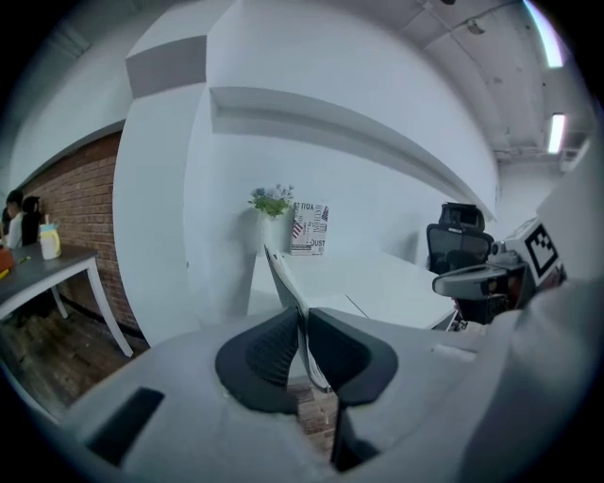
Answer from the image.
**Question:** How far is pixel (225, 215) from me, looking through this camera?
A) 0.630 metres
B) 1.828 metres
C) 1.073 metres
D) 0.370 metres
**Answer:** A) 0.630 metres

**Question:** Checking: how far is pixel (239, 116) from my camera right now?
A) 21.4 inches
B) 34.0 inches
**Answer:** A) 21.4 inches

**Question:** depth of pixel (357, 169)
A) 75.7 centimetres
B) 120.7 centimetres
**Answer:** A) 75.7 centimetres

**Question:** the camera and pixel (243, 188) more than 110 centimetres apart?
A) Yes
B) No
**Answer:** B) No

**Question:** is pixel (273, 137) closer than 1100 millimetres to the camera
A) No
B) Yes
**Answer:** B) Yes

